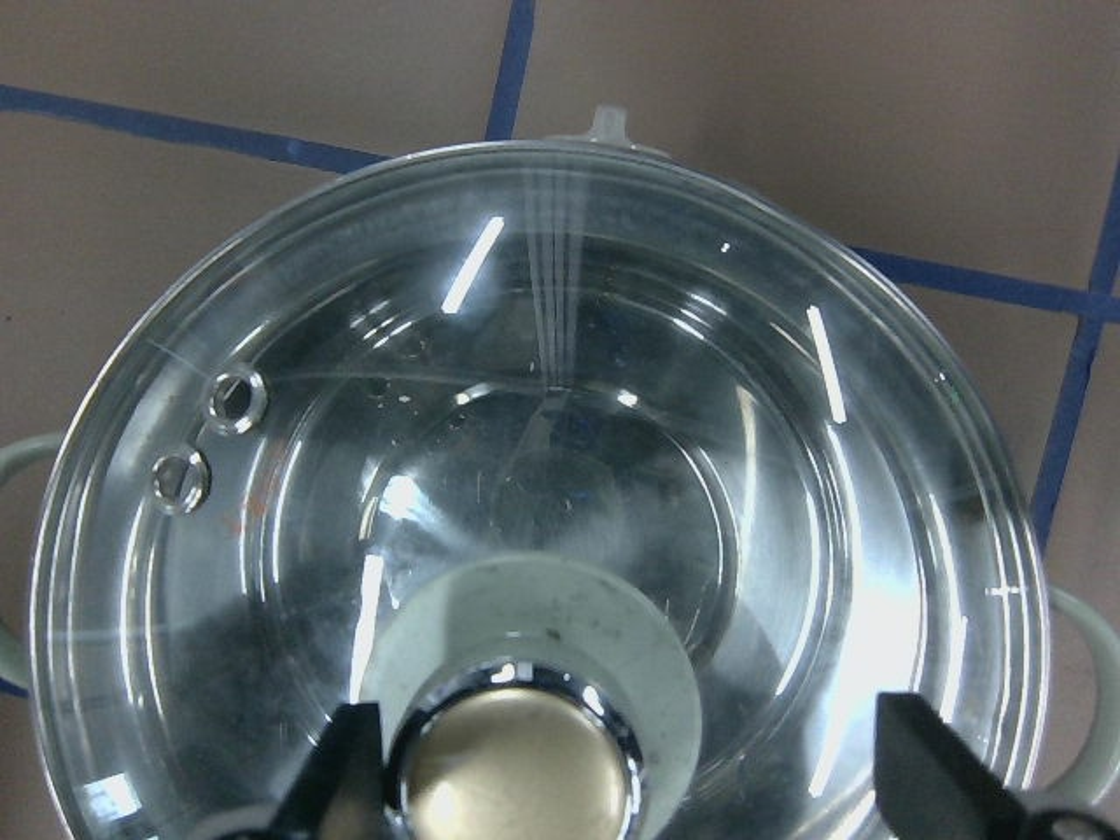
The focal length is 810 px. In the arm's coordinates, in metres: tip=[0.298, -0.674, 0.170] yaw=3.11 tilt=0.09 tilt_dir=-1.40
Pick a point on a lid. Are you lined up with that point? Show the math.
Lid: at (573, 350)
Where the gripper would land: (624, 714)
Offset right in the image ≈ -0.010 m
Offset up in the image ≈ 0.078 m
Image right, in the arm's axes = (cos(yaw), sin(yaw)) = (cos(3.11), sin(3.11)) = (-1.000, 0.032)
Image up, in the arm's axes = (-sin(yaw), cos(yaw)) = (-0.032, -1.000)
Move = offset right · image right + offset up · image up = -0.010 · (-1.000, 0.032) + 0.078 · (-0.032, -1.000) = (0.008, -0.078) m
Goal = tip + move = (0.298, -0.674) + (0.008, -0.078) = (0.306, -0.752) m
Distance to move = √(0.008² + (-0.078)²) = 0.078 m
Lined up (within 0.02 m)? 0.078 ≥ 0.02, so no
